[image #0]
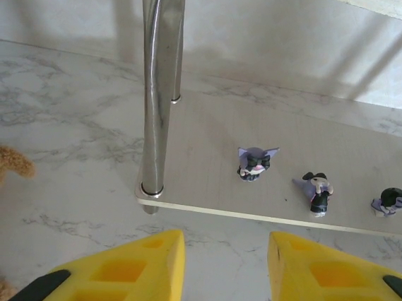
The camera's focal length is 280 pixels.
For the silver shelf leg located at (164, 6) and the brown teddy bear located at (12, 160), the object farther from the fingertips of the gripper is the brown teddy bear.
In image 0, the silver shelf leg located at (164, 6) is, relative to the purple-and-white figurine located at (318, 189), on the left.
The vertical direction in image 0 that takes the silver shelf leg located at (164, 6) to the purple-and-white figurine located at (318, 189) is down.
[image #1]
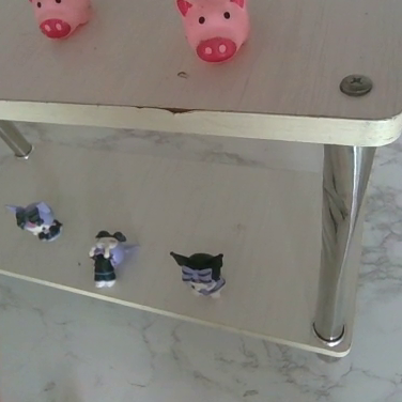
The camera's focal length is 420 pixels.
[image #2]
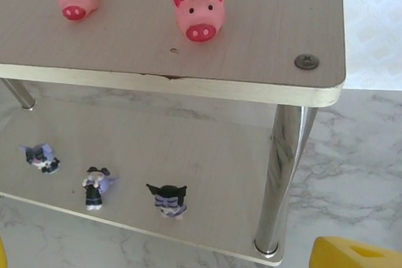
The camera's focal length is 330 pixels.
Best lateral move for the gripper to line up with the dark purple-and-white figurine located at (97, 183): left.
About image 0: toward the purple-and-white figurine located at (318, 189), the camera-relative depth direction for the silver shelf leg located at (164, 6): farther
